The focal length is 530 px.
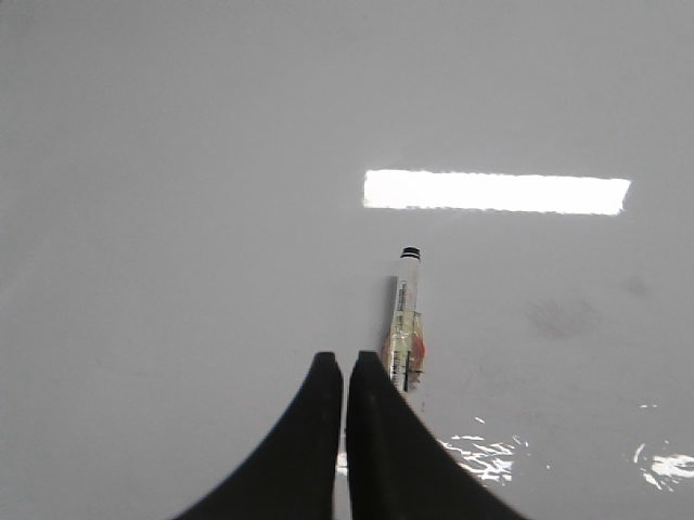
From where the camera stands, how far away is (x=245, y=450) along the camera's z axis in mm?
362

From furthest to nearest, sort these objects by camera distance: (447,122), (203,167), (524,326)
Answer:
(447,122) → (203,167) → (524,326)

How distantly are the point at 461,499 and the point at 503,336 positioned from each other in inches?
14.46

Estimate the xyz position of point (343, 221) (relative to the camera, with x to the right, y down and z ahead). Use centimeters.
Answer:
(-0.4, -1.4, 44.7)

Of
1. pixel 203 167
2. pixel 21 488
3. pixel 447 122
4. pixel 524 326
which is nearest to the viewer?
pixel 21 488

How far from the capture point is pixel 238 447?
36.2 cm

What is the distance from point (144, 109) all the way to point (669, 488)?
509mm

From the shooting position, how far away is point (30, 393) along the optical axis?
0.365 meters

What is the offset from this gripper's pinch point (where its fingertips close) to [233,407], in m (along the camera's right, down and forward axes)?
(-0.079, 0.085, 0.256)

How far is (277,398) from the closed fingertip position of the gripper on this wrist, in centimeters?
27.9

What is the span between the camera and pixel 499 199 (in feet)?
1.539

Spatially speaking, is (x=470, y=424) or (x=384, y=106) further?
(x=384, y=106)

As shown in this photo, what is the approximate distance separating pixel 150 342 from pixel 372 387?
33.0cm

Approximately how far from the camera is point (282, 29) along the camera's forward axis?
537mm

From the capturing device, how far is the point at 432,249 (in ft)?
1.451

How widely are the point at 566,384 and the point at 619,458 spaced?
0.059 metres

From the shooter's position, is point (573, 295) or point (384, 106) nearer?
point (573, 295)

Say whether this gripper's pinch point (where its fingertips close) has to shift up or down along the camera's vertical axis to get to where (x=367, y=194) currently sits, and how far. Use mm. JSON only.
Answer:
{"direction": "up", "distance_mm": 71}

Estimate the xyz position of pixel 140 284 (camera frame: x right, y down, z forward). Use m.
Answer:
(-0.157, 0.035, 0.406)

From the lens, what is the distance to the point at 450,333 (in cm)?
41.1

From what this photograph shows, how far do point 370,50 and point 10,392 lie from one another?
0.419 m

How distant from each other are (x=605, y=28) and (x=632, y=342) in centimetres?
34.3

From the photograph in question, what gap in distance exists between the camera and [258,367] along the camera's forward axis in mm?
386

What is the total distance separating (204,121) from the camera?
48.0cm

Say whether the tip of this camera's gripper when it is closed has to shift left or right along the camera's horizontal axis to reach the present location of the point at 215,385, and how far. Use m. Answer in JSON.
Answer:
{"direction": "left", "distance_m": 0.093}

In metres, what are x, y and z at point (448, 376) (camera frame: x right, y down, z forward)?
(0.074, 0.102, 0.396)

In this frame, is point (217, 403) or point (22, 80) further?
point (22, 80)
